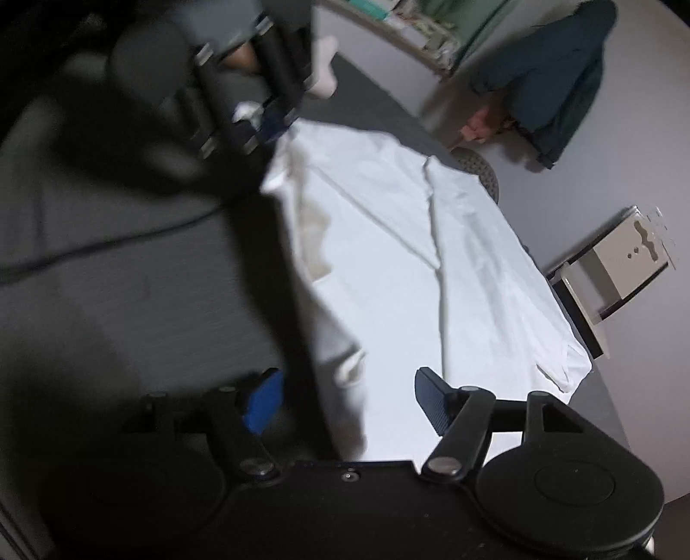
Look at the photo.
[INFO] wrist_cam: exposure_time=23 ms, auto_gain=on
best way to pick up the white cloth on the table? Pinch an edge and lift gently
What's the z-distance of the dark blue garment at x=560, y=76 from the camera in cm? About 87.3cm.
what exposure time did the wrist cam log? It logged an exposure time of 23 ms.
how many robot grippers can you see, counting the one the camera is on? There are two grippers in view.
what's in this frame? A white garment or cloth is spread on a dark grey surface, with black gripper parts in the foreground, another robot gripper at upper left and dark clothing hanging on the wall.
